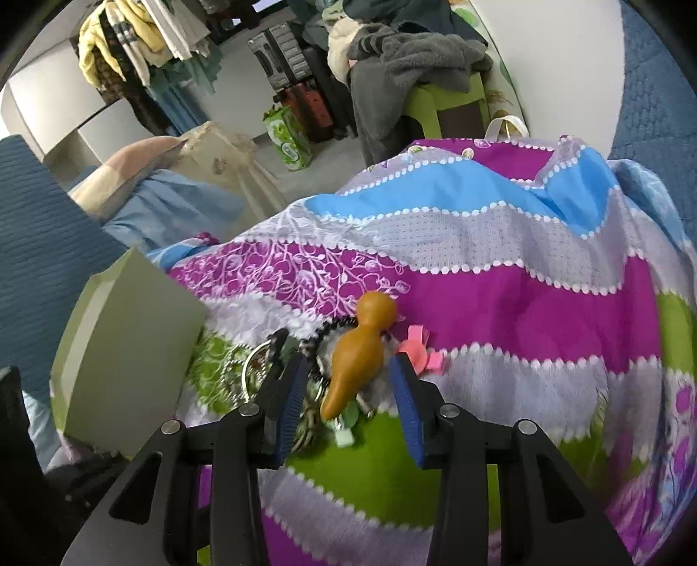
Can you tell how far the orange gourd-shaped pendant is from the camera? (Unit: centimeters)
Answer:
approx. 15.5 cm
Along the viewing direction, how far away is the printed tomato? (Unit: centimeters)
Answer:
not in view
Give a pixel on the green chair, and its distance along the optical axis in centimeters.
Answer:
(436,100), 43.2 cm
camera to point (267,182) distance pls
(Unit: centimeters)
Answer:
approx. 84.8 cm
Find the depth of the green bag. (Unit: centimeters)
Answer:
approx. 121.3 cm
